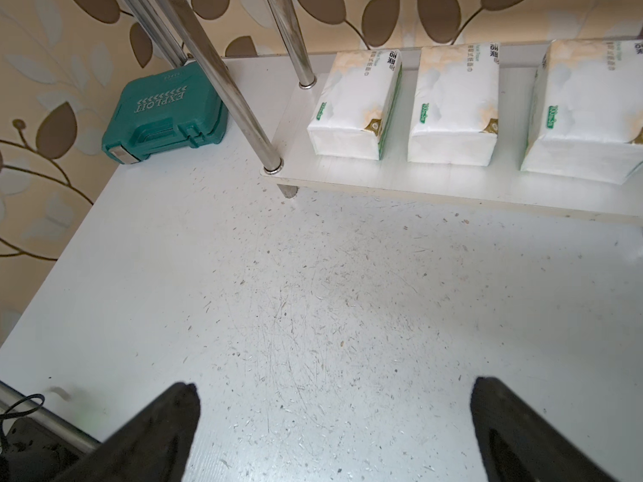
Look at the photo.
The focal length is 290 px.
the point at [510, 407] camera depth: 8 cm
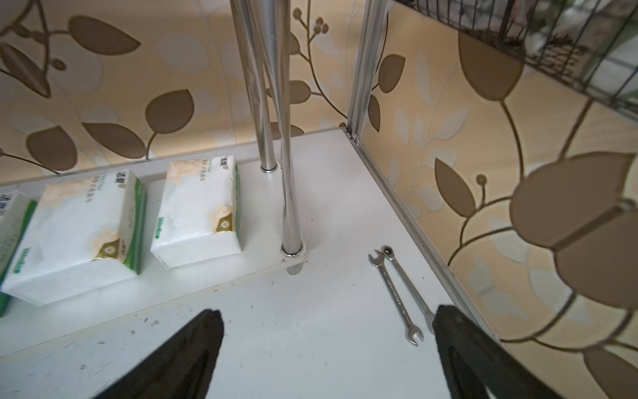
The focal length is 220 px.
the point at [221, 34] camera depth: 40 cm
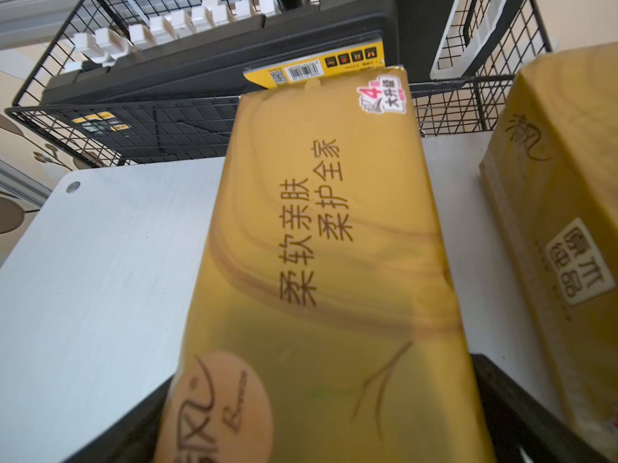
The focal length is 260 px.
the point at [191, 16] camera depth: 16 cm
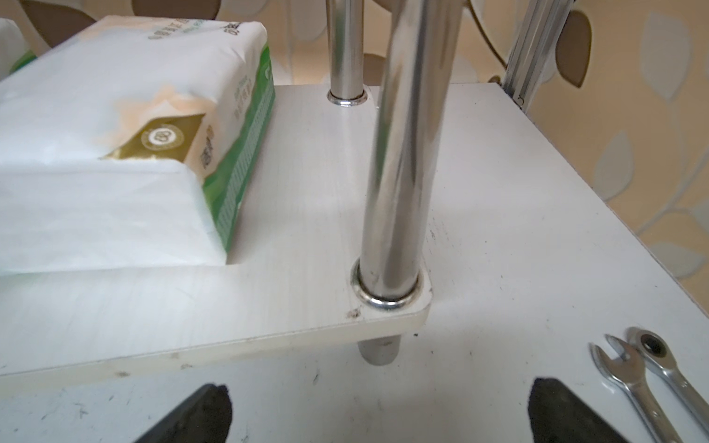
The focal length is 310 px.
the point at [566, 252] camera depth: 24 cm
